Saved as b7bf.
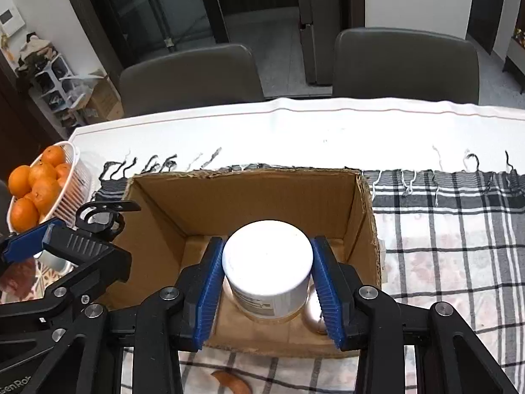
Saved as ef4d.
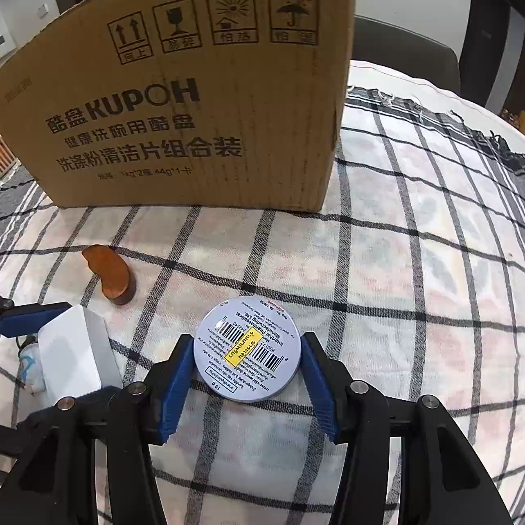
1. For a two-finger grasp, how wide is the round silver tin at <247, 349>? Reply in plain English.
The real-world width of the round silver tin at <247, 349> is close to 4.8 cm.
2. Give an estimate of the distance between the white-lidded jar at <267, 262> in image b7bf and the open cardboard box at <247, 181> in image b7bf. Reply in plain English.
A string stretched from the white-lidded jar at <267, 262> in image b7bf to the open cardboard box at <247, 181> in image b7bf would measure 13.7 cm.
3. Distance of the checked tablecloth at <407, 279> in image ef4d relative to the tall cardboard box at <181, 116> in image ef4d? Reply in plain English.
The distance from the tall cardboard box at <181, 116> in image ef4d to the checked tablecloth at <407, 279> in image ef4d is 15.5 cm.
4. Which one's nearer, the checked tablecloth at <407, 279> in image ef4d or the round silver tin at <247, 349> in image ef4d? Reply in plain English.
When the checked tablecloth at <407, 279> in image ef4d and the round silver tin at <247, 349> in image ef4d are compared by distance to the camera, the closer is the round silver tin.
